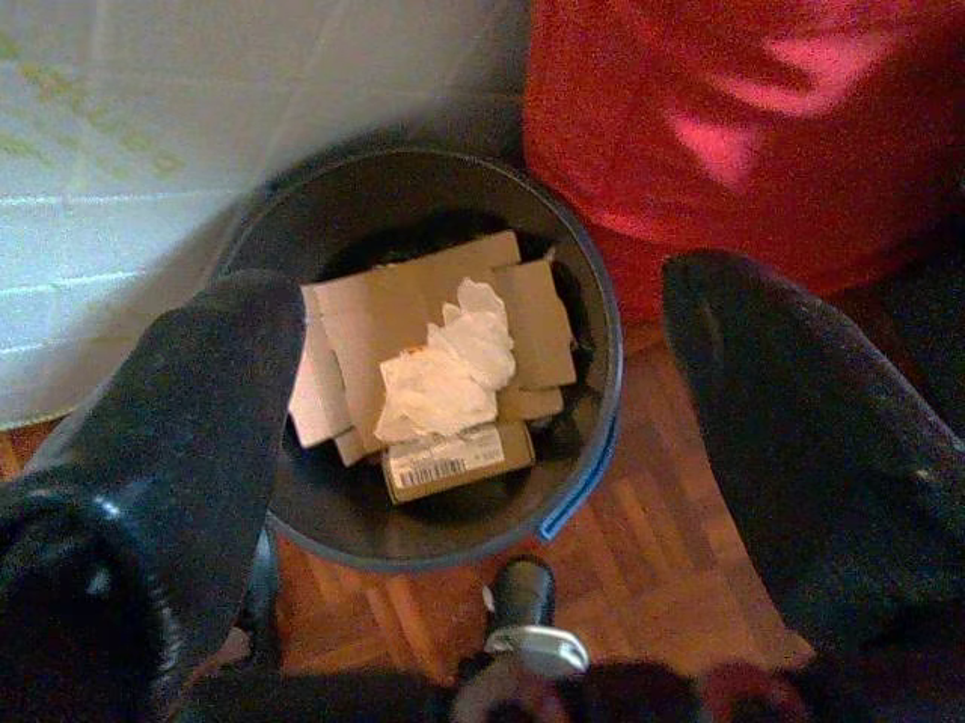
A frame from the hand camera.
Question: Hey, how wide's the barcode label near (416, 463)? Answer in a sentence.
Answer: Side to side, the width of the barcode label near (416, 463) is about 3.3 cm.

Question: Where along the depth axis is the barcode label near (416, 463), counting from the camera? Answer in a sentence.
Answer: Relative to the camera, the barcode label near (416, 463) sits at a depth of 50.5 cm.

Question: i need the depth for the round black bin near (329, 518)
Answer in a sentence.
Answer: As far as I can tell, the round black bin near (329, 518) is 45.3 cm from the camera.

